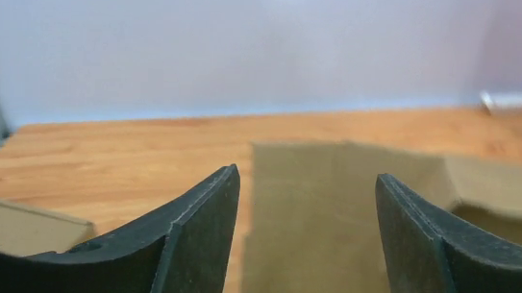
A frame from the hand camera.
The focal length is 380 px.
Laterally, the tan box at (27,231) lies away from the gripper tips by 0.236 meters to the left.
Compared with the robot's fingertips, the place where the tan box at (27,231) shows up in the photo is lower.
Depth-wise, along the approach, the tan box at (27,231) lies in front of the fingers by 0.049 meters.
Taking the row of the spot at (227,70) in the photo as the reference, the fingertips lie below it.
